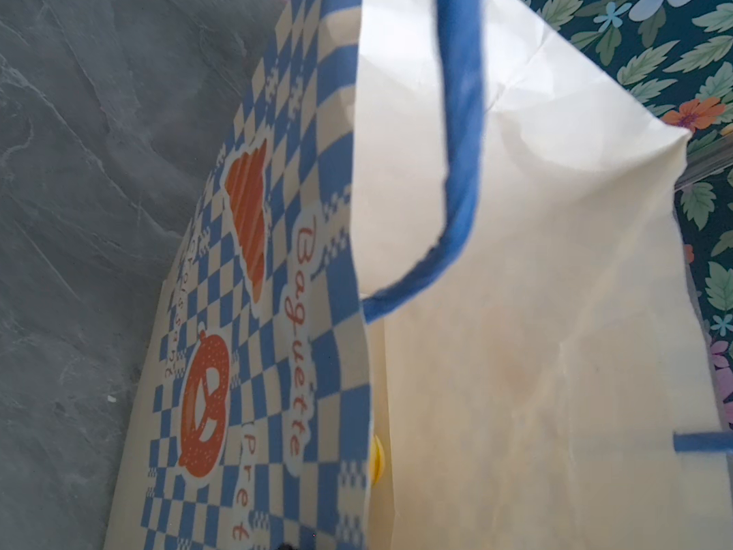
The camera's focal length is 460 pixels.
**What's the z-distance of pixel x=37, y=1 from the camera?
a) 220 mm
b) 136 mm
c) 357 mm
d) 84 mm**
c

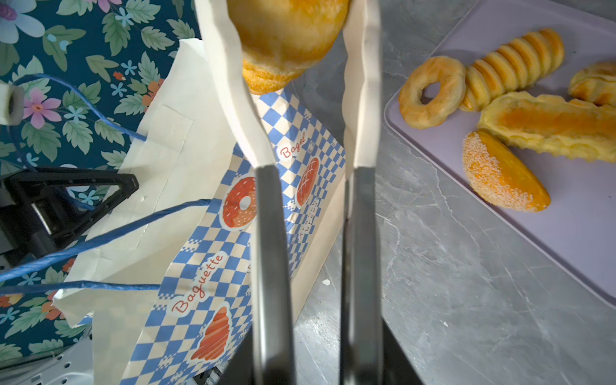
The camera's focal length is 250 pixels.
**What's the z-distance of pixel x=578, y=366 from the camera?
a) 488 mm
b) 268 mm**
b

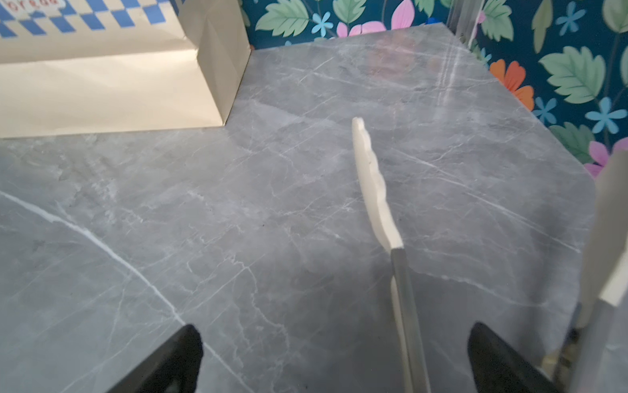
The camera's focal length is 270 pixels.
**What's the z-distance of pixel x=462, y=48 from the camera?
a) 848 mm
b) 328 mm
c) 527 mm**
b

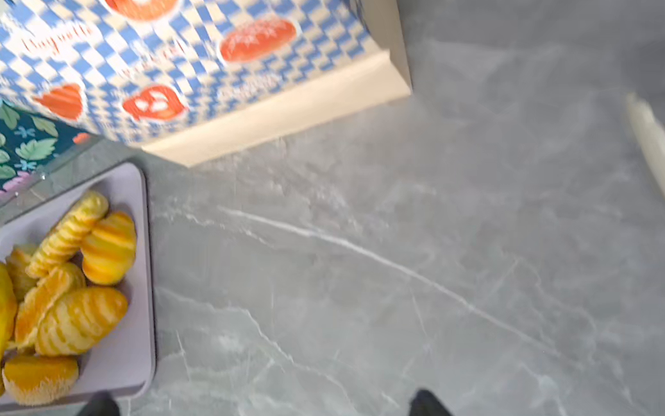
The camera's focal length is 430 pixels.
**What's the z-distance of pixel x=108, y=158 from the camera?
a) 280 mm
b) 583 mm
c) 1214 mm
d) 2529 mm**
b

